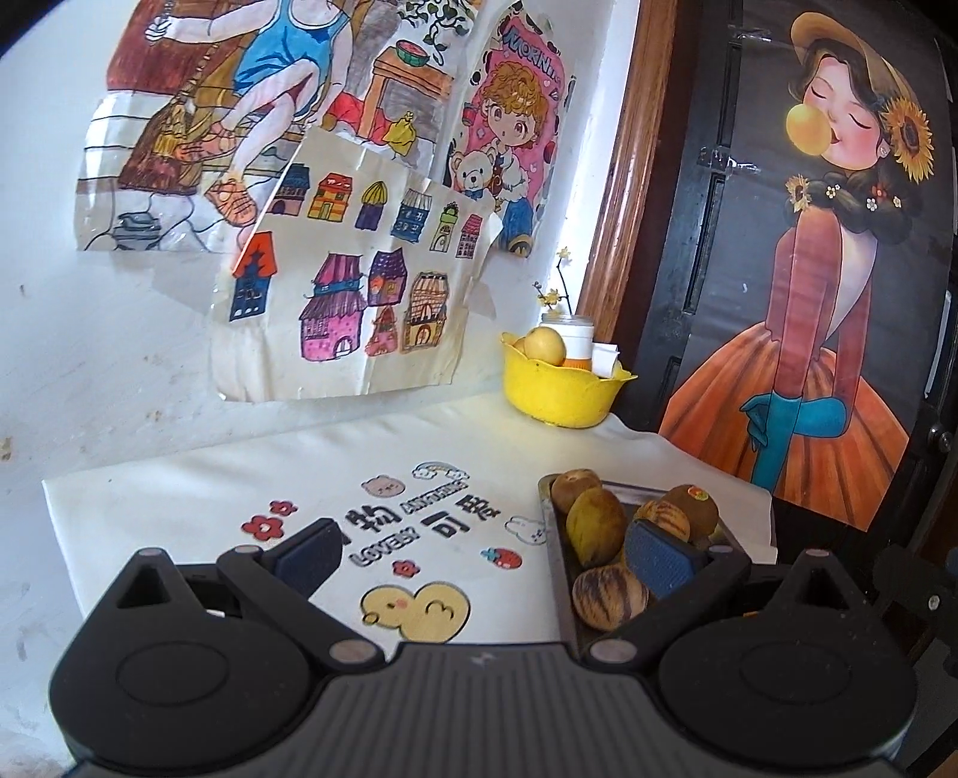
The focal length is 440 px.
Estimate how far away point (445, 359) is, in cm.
61.5
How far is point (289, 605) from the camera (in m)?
0.070
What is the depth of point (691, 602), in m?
0.069
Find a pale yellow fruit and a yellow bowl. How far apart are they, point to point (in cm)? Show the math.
Pale yellow fruit: at (543, 344), depth ≈ 58.4 cm
Yellow bowl: at (546, 392), depth ≈ 61.4 cm
Difference across the image ≈ 6.4 cm
Depth difference = 61.4 - 58.4 = 3.0 cm
Total distance = √(difference across the image² + depth difference²) = √(6.4² + 3.0²) = 7.1 cm
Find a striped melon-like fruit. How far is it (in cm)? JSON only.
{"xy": [610, 595], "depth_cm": 25.0}
